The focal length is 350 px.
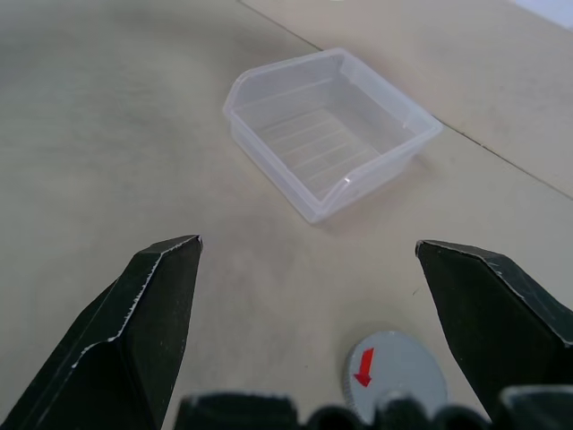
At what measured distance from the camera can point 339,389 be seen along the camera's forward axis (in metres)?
0.163

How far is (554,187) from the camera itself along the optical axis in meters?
0.289

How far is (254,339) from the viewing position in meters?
0.169

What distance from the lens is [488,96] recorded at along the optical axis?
36.0cm

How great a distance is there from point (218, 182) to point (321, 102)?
11.7cm

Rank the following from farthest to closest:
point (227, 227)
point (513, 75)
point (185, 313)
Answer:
point (513, 75), point (227, 227), point (185, 313)

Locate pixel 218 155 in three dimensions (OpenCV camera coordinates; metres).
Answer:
(-0.042, -0.039, 0.238)

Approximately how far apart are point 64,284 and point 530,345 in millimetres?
182

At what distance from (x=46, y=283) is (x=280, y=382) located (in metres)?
0.120

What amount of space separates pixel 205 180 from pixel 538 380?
7.60 inches

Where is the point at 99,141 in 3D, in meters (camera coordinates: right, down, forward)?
(-0.117, -0.047, 0.225)

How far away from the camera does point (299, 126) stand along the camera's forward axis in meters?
0.268

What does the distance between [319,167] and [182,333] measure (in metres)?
0.181

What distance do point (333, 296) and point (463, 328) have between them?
0.113 m

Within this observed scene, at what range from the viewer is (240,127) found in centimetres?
22.6

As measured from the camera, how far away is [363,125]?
284 mm

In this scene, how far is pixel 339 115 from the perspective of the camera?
0.287 m

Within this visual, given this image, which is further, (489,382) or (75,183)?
(75,183)

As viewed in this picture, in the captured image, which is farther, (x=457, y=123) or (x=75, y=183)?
(x=457, y=123)

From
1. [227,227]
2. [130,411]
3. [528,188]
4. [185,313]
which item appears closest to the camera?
[130,411]

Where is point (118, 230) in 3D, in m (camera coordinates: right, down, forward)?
(-0.088, 0.009, 0.190)

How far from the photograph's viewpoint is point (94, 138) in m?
0.226
